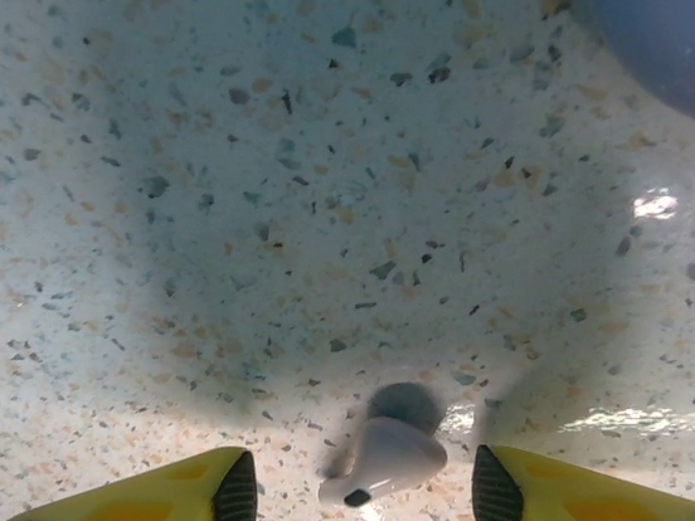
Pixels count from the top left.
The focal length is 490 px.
Question: How far away is the pale earbud at (387, 457) from the hand's fingertips? I need it in cm. Digits only.
Answer: 1.0

